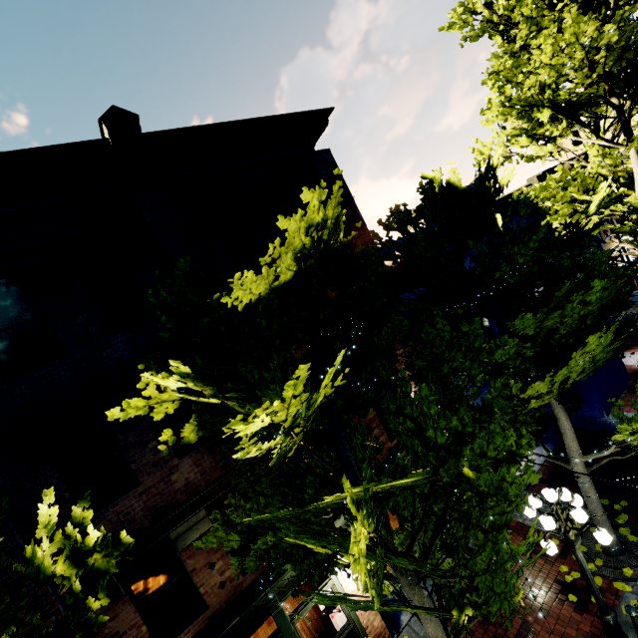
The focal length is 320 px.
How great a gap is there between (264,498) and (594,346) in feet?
23.3

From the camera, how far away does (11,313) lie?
6.14m

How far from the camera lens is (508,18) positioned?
11.0 m

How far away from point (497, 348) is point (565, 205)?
10669 mm

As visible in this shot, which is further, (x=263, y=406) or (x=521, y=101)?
(x=521, y=101)

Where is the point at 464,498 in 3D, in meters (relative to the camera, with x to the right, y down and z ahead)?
(2.36, 2.93, 5.19)

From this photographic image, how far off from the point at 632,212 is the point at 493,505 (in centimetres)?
1233

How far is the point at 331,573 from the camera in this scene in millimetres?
4758

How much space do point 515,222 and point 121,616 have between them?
2074 cm

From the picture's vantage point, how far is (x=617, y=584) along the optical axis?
7359 millimetres

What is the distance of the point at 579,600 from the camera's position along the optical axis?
7.45 meters

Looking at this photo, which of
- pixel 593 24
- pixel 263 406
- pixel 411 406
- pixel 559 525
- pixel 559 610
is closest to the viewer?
pixel 263 406

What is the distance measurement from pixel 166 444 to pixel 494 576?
618 centimetres

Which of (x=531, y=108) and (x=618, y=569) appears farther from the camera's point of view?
(x=531, y=108)

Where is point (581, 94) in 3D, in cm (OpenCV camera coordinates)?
(852, -729, 1035)

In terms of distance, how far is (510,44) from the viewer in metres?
11.9

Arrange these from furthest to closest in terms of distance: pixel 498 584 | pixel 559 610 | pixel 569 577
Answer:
pixel 569 577, pixel 559 610, pixel 498 584

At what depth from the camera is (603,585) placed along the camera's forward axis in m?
7.50

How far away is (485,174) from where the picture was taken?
26.8ft

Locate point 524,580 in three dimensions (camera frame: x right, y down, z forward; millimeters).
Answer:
(5399, 6864, 8367)

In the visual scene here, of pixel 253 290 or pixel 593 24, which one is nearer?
pixel 253 290

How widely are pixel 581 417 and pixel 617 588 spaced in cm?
699

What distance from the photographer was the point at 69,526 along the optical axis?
9.75ft
